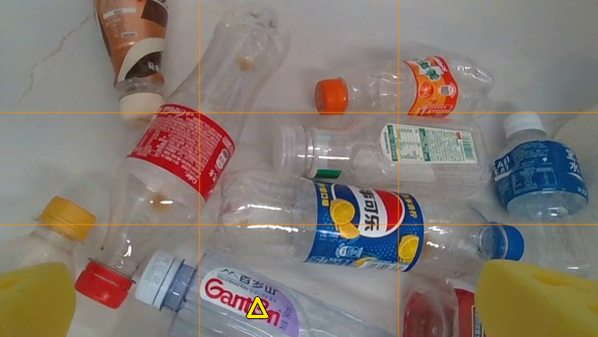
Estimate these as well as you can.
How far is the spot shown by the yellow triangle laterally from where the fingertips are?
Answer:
Left: 0.8 cm.
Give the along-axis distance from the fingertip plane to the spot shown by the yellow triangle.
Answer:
9.8 cm.
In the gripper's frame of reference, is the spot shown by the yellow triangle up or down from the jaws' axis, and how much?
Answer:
Down: 12.2 cm.
